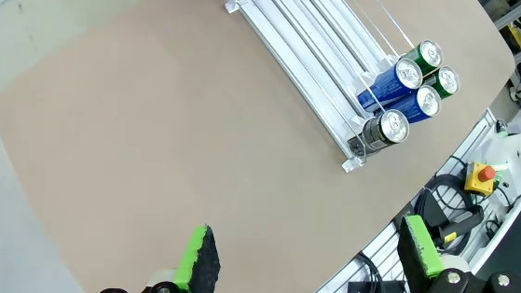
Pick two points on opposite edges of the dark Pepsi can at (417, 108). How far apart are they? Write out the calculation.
Real size ≈ 4.7 cm
Edge pixels: (410, 94), (423, 120)
Size in the image = √((423 − 410)² + (120 − 94)²) = 29 px
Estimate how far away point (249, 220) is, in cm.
53.3
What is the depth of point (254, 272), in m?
0.519
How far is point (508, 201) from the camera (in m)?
0.863
